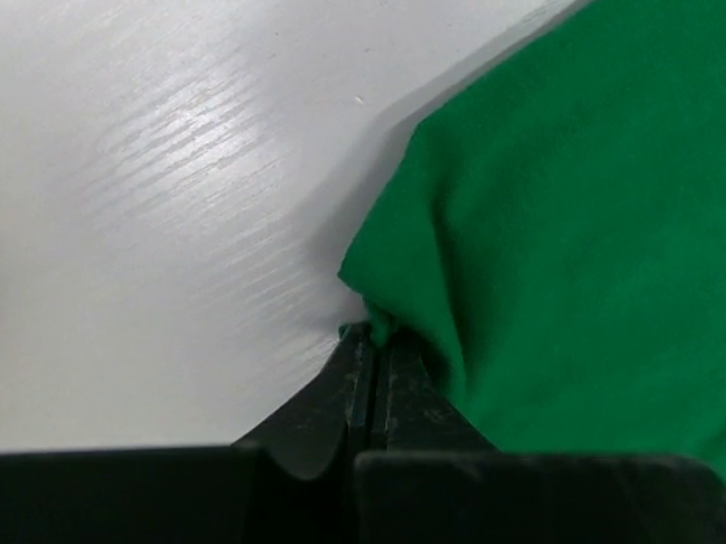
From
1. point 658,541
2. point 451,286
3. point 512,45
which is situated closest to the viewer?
point 658,541

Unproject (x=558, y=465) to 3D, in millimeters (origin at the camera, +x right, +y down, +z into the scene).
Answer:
(11, 11, 33)

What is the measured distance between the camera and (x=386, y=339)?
13.2 centimetres

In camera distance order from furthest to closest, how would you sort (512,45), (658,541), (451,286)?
1. (451,286)
2. (512,45)
3. (658,541)

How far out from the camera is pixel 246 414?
0.164m

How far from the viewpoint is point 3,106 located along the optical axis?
131 mm

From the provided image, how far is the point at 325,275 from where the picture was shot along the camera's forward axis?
0.148 m

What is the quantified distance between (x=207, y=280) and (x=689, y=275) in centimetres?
11.8

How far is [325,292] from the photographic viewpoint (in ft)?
0.491

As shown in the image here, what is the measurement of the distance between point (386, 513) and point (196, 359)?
0.132 meters

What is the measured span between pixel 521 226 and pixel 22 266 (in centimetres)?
11.6

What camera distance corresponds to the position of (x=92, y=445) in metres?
0.168

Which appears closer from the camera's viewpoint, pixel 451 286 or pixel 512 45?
pixel 512 45

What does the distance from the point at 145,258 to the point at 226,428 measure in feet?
0.169

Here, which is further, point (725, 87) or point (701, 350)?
point (701, 350)

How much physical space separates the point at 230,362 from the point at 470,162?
0.078 metres

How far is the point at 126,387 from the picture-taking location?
0.160 metres

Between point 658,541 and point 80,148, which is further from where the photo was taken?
point 80,148

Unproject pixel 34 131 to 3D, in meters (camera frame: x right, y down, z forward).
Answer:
(-0.069, -0.030, 0.133)

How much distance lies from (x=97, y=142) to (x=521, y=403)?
12.0cm

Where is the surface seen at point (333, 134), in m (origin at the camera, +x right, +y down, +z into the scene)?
(-0.006, -0.030, 0.134)

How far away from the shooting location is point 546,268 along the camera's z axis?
5.65 inches

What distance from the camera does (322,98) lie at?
13.1cm
